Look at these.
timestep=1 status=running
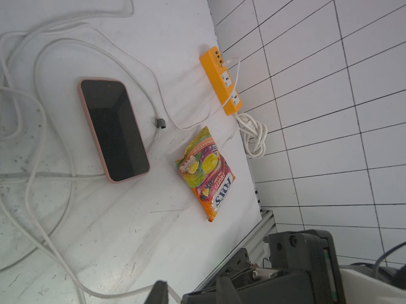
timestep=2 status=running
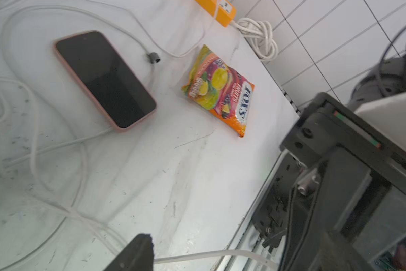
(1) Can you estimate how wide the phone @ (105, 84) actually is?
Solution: Roughly 2.7 inches.
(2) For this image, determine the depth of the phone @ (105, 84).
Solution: Roughly 12.9 inches.
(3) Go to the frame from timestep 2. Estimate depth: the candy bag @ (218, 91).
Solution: The camera is 17.2 inches from the candy bag @ (218, 91).
